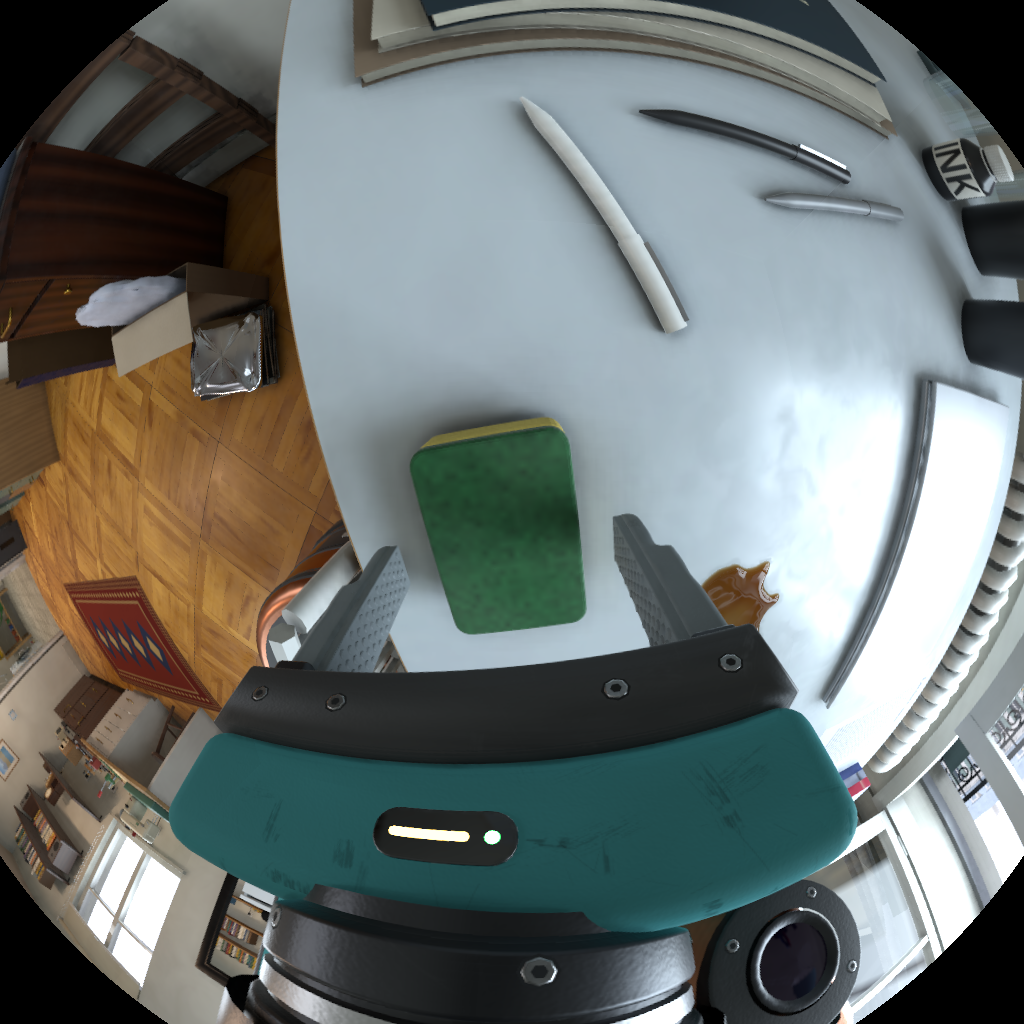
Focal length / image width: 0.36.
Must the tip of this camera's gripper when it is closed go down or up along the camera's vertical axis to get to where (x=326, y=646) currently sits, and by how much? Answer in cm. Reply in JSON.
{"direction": "down", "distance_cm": 2.2}

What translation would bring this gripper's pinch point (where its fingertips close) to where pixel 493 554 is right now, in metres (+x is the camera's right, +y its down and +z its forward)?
(-0.005, 0.002, 0.007)

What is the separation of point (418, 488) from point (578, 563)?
0.07m

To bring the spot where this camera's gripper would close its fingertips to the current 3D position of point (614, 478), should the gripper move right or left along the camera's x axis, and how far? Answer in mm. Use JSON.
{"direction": "right", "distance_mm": 53}

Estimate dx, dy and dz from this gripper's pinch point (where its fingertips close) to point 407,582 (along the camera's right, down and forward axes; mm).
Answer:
(-42, 14, 1)

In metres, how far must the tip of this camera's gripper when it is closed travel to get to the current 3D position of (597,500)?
0.06

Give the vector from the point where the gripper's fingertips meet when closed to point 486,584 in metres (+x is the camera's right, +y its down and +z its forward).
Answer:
(-0.009, 0.016, 0.013)

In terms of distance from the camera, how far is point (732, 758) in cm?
3.6

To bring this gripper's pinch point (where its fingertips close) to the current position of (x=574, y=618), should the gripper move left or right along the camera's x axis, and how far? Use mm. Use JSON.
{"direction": "right", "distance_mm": 32}

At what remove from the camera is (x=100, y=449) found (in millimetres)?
913

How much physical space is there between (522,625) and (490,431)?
0.302 ft

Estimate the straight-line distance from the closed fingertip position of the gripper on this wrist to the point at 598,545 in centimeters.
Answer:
6.3

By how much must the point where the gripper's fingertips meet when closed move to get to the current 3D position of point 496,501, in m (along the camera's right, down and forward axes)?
(-0.004, -0.021, -0.003)

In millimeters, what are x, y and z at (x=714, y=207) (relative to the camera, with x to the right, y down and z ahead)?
(100, -150, 120)

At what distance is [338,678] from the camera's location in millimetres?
64

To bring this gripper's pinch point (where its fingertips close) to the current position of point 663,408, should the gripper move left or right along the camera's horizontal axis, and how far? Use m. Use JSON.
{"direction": "right", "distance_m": 0.075}

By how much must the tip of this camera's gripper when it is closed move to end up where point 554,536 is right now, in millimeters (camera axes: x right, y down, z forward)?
(20, -6, 3)

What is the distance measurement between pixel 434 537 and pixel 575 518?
0.197ft

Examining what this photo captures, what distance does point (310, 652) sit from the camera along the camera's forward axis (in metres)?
0.09

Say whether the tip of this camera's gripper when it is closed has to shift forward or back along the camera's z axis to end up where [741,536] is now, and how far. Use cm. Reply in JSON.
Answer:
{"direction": "forward", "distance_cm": 3.7}
